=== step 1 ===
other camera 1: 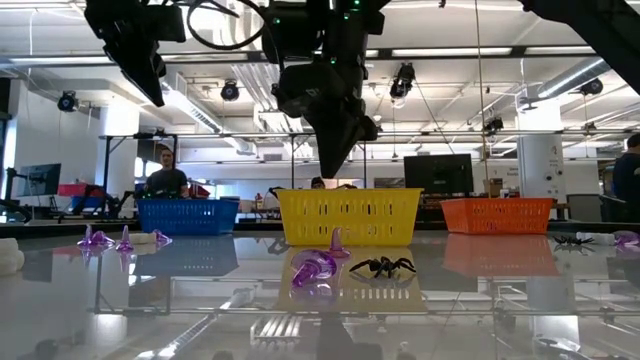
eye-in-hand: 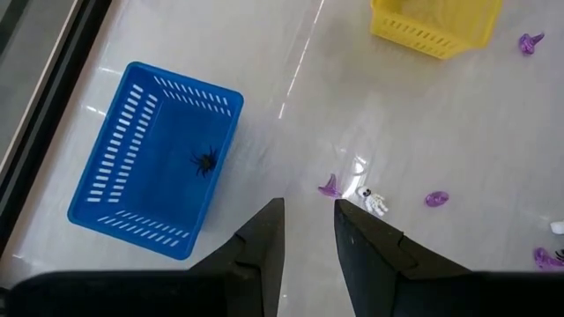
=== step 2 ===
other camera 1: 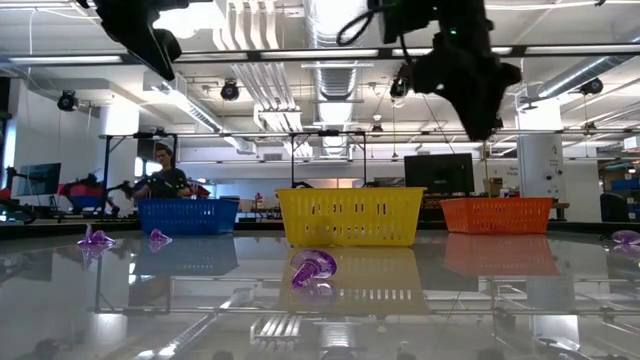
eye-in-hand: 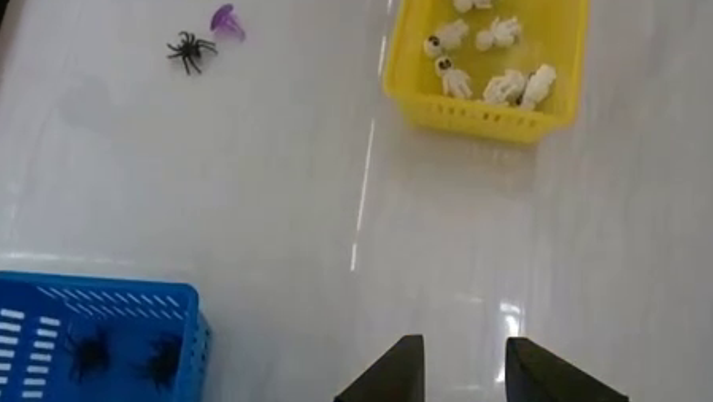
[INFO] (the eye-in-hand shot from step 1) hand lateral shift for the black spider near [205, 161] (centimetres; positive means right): -9.4
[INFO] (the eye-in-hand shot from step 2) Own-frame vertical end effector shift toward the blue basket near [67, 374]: down
